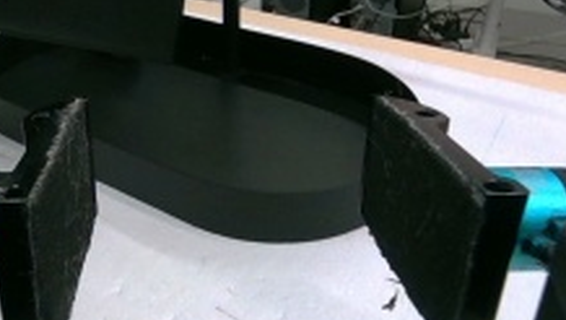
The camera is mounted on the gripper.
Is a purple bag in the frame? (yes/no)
no

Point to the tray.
<219, 154>

